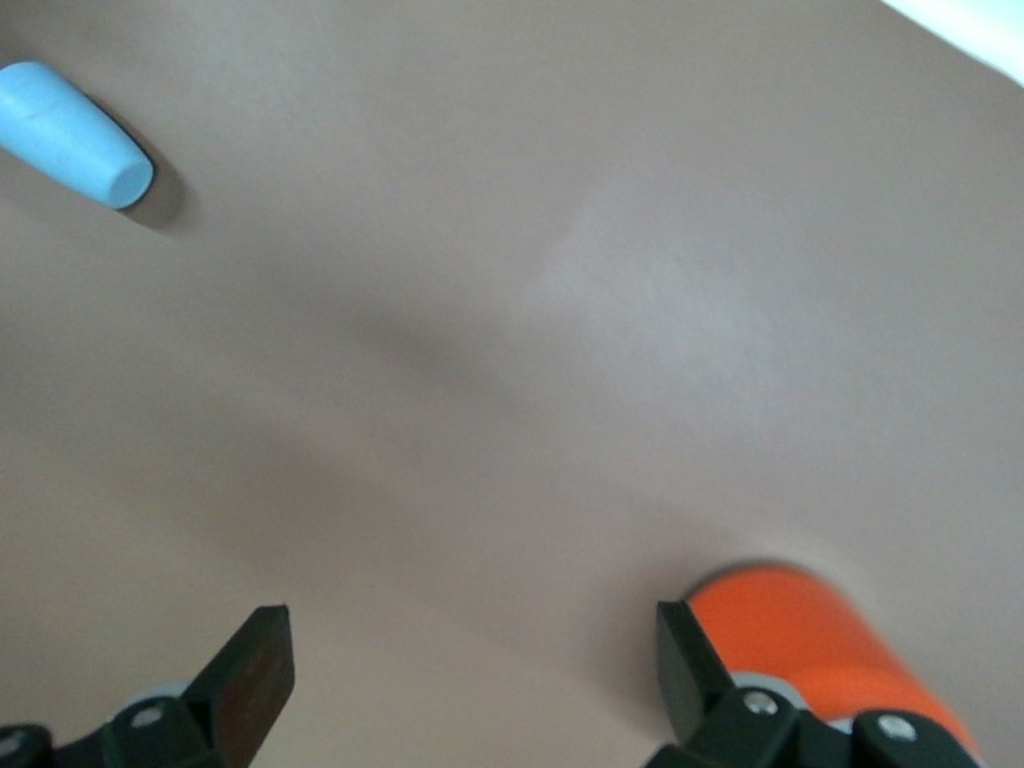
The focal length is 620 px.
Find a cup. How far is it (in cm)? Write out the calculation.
Pixel: (72, 135)
Edges: (43, 172), (93, 104)
Size in the image = √((93 − 43)² + (172 − 104)²) = 84 px
Real size ≈ 6.8 cm
Depth = focal length × real size ÷ size in the image = 620 × 6.8 ÷ 84 = 50.2 cm
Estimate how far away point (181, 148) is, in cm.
53.9
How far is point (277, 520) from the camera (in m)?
0.58
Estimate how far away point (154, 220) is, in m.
0.55
